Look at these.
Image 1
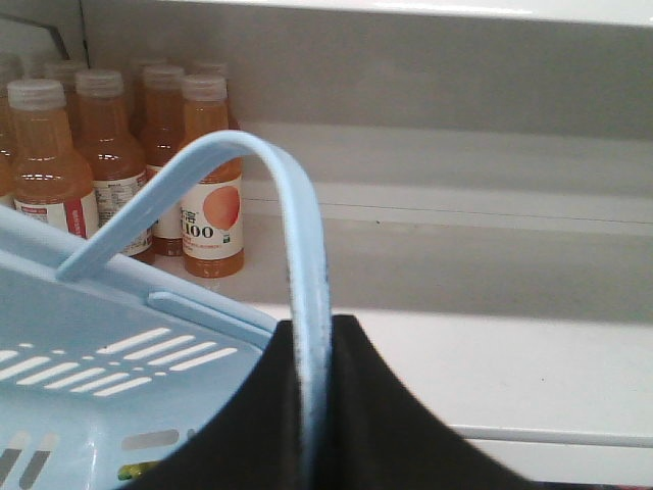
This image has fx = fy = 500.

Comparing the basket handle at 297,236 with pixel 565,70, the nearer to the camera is the basket handle at 297,236.
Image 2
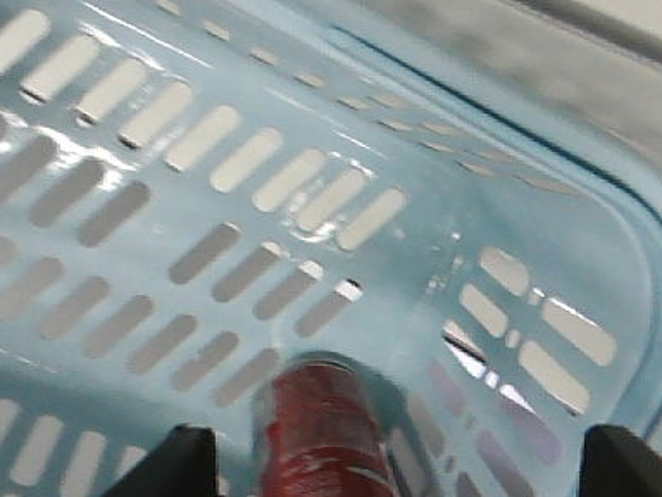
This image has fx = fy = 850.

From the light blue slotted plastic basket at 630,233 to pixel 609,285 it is 1.2 in.
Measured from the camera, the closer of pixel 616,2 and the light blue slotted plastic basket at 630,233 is the light blue slotted plastic basket at 630,233.
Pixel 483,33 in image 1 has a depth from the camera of 22.7 in.
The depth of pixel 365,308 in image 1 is 19.3 in.
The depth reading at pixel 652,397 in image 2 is 7.7 in.
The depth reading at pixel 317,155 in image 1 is 25.5 in.
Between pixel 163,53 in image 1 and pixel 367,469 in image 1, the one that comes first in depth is pixel 367,469 in image 1.
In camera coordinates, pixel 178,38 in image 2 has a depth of 13.6 in.
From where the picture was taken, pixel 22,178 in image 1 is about 16.9 in away.
